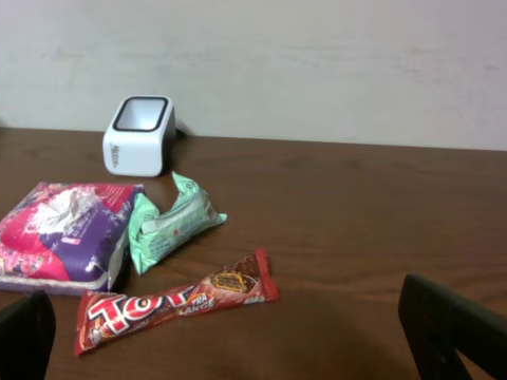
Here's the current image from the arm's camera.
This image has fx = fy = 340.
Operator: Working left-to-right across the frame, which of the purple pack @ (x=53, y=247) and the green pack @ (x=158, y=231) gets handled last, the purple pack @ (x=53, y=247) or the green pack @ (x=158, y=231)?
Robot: the green pack
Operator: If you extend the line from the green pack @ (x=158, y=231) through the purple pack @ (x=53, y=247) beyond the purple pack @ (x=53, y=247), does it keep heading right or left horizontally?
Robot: left
